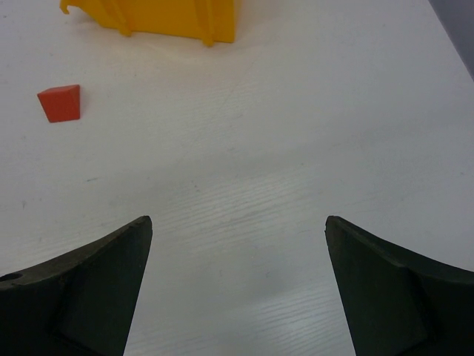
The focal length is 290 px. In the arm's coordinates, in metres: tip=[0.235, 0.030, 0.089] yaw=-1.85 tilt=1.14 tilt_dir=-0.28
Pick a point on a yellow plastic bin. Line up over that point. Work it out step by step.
Yellow plastic bin: pixel (155, 18)
Going straight down, the gripper lands at: (241, 236)
Error right in the image ~ -0.084 m
Error up in the image ~ 0.210 m
Image right, in the arm's axes = (cos(yaw), sin(yaw)) = (cos(-1.85), sin(-1.85)) = (-0.276, -0.961)
Image up, in the arm's axes = (-sin(yaw), cos(yaw)) = (0.961, -0.276)
Move = error right * image right + error up * image up = -0.084 * (-0.276, -0.961) + 0.210 * (0.961, -0.276) = (0.225, 0.023) m
New position = tip + move = (0.235, 0.030) + (0.225, 0.023) = (0.460, 0.053) m
Distance to move = sqrt(0.225**2 + 0.023**2) = 0.226 m
Lined up already (within 0.02 m)? 0.226 >= 0.02, so no
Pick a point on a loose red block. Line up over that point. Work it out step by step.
Loose red block: pixel (60, 102)
Going straight down, the gripper lands at: (241, 236)
Error right in the image ~ -0.171 m
Error up in the image ~ 0.124 m
Image right, in the arm's axes = (cos(yaw), sin(yaw)) = (cos(-1.85), sin(-1.85)) = (-0.276, -0.961)
Image up, in the arm's axes = (-sin(yaw), cos(yaw)) = (0.961, -0.276)
Move = error right * image right + error up * image up = -0.171 * (-0.276, -0.961) + 0.124 * (0.961, -0.276) = (0.166, 0.130) m
New position = tip + move = (0.235, 0.030) + (0.166, 0.130) = (0.401, 0.160) m
Distance to move = sqrt(0.166**2 + 0.130**2) = 0.211 m
Lined up already (within 0.02 m)? 0.211 >= 0.02, so no
